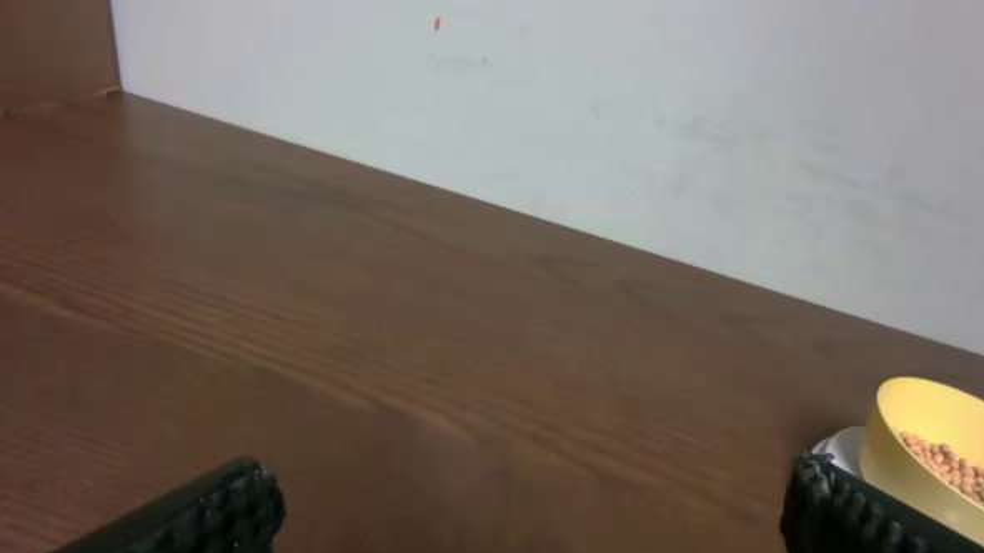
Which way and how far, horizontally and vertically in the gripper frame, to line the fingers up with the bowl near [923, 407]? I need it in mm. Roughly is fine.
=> Move the gripper 248 mm to the right and 140 mm down.
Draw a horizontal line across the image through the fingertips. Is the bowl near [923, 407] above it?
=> Yes.
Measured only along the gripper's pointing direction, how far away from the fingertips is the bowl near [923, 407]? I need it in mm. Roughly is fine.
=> 208 mm forward.
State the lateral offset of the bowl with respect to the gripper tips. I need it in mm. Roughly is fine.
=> Should be 248 mm to the right.
